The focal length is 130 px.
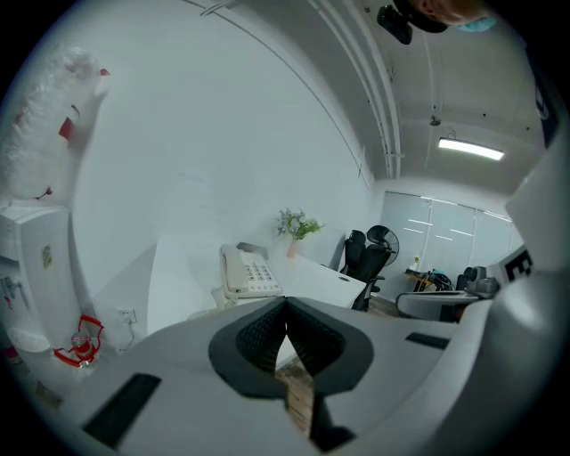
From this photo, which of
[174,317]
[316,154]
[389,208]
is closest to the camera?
[174,317]

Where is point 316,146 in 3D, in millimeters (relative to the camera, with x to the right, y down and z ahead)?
(287, -744, 1073)

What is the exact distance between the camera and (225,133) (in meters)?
0.56

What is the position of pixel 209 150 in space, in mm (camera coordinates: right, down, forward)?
(-351, -372, 534)

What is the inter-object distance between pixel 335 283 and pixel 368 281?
902 mm

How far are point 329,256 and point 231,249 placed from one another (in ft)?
5.01

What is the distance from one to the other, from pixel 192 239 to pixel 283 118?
3.094 feet

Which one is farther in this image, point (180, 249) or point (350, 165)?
point (350, 165)

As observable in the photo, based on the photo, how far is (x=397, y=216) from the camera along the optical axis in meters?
2.57

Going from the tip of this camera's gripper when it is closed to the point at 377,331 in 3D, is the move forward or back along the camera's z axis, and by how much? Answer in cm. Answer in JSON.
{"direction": "back", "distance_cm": 6.2}

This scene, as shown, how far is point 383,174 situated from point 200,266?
160.09 inches

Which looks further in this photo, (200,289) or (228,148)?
(228,148)

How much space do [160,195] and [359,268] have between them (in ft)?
5.03

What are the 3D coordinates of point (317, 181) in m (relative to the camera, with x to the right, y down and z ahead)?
(0.303, -0.446, 1.175)

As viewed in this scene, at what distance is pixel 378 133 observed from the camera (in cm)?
229.5

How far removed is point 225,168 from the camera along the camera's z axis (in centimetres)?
61.2

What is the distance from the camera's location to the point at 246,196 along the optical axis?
2.389ft

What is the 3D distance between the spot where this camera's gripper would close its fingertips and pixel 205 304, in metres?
0.25

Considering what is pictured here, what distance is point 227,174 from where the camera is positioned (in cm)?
62.4

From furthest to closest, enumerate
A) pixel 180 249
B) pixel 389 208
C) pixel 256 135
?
1. pixel 389 208
2. pixel 256 135
3. pixel 180 249

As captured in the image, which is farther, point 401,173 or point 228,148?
point 401,173

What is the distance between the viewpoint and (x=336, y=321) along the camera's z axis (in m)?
0.06

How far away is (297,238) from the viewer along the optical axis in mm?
899

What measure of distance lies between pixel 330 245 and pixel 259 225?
1.13 meters

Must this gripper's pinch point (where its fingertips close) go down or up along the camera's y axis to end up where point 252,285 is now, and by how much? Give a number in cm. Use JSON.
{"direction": "down", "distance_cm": 9.3}

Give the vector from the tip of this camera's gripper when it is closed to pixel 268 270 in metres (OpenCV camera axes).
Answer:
(-0.061, 0.082, 0.325)

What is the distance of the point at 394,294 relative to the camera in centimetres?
229.6
